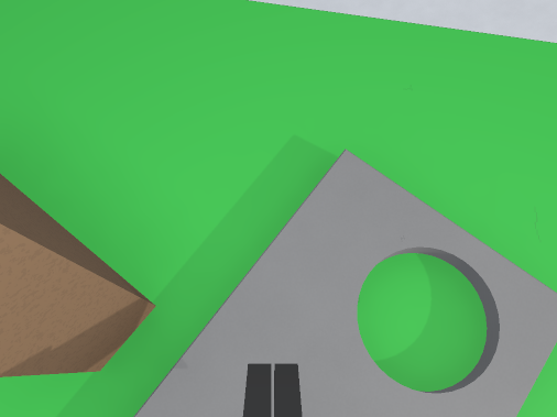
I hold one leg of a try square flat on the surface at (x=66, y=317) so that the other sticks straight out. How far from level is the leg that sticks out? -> 0°
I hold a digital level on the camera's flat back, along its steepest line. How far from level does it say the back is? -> 18°
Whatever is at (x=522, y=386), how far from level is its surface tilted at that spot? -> 0°
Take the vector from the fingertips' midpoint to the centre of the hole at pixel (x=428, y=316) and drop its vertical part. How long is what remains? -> 5.9 cm
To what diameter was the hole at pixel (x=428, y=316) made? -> 4.9 cm
